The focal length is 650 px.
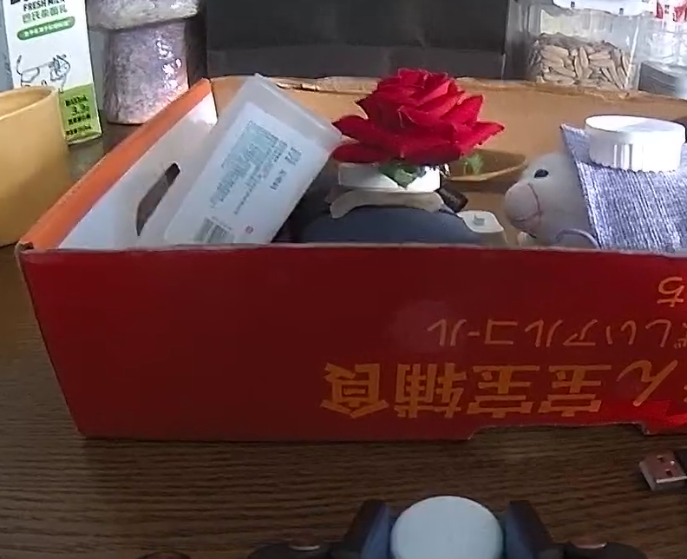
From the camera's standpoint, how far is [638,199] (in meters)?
0.22

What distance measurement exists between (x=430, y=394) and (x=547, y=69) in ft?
1.38

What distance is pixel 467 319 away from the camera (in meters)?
0.17

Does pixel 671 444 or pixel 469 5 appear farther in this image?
pixel 469 5

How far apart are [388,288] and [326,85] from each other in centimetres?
23.0

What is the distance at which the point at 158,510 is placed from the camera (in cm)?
17.8

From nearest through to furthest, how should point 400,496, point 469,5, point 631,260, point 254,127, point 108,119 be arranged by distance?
point 631,260 < point 400,496 < point 254,127 < point 469,5 < point 108,119

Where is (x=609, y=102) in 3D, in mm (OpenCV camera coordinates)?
(155, -110, 356)

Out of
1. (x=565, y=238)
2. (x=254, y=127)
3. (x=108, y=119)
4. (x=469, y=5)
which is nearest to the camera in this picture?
(x=254, y=127)

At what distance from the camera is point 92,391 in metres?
0.19

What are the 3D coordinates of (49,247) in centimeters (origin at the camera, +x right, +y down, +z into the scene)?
(-9.0, -1.1, 18.2)

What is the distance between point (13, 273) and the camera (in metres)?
0.32

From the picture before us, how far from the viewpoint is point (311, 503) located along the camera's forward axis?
7.04 inches

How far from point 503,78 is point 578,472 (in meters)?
0.45

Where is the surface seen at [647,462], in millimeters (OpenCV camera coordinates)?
(93, 55, 178)

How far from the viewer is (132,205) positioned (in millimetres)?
249

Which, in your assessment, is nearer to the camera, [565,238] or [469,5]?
[565,238]

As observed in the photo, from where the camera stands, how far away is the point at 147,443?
204mm

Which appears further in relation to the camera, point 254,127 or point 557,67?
point 557,67

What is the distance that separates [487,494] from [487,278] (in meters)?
0.06

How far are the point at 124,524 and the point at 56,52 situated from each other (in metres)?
0.45

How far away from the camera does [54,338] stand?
0.597 feet
